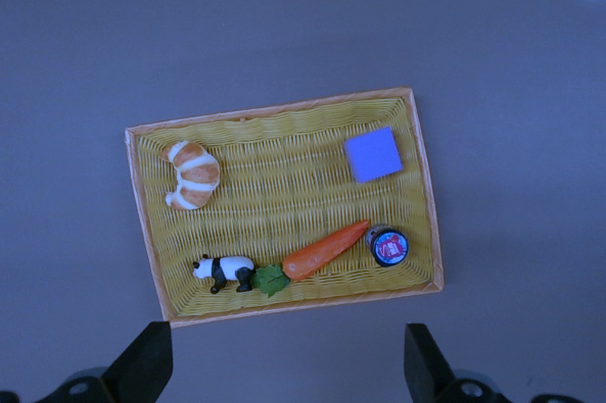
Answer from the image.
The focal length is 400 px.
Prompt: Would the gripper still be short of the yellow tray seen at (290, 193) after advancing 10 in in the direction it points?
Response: Yes

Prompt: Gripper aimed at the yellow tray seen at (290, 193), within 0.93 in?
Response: No

